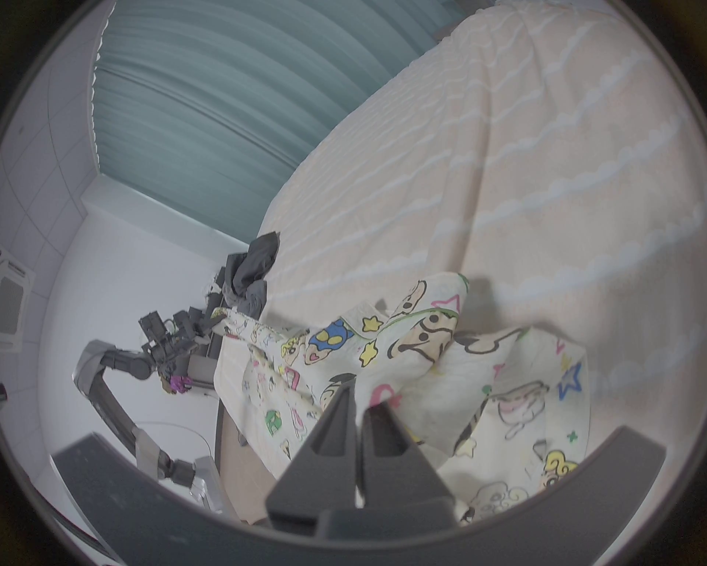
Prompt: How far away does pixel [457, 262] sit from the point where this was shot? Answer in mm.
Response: 164 mm.

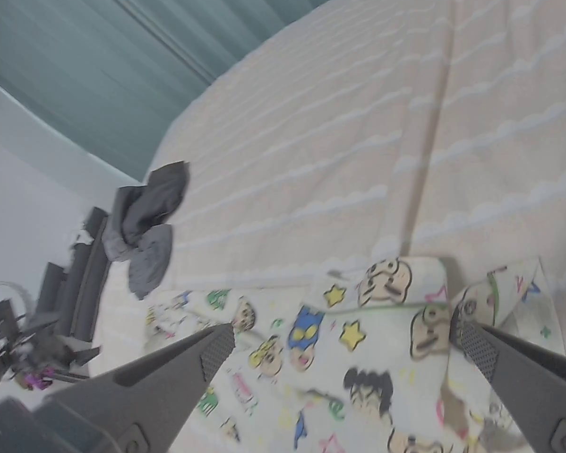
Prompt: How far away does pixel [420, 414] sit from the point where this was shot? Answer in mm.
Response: 111 mm.

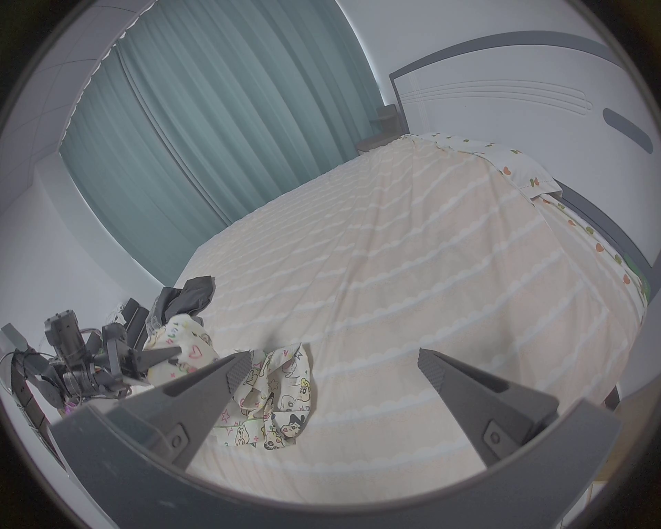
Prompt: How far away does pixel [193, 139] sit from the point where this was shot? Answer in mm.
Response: 1067 mm.

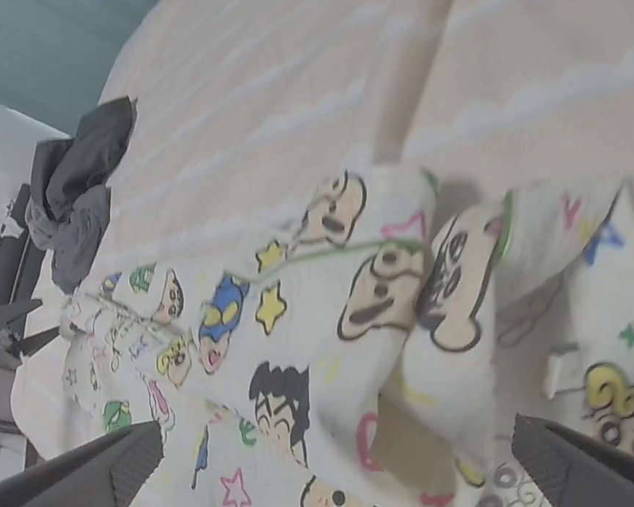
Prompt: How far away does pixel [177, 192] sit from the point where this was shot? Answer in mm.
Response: 397 mm.

